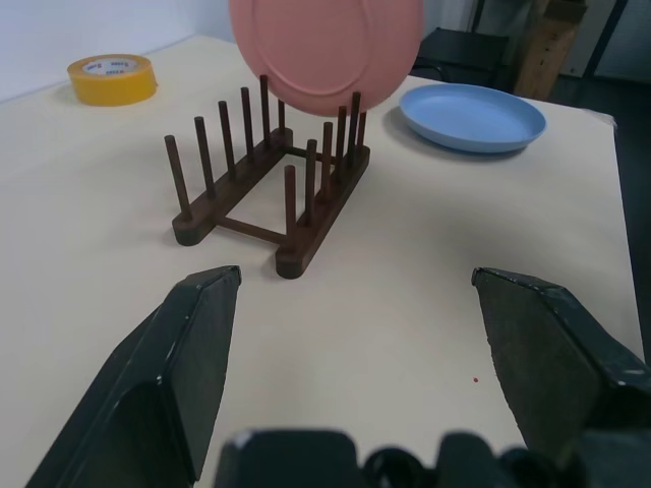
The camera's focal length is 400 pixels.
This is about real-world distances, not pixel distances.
distance point (427, 202) and point (379, 44)
Answer in a sentence.
A string stretched from point (427, 202) to point (379, 44) would measure 15.1 centimeters.

Give a pixel on the rack, and its distance along the optical axis in centimeters.
(270, 194), 39.0 centimeters

quick q: point (501, 162) under 30 centimeters from the cam? True or false?
False.

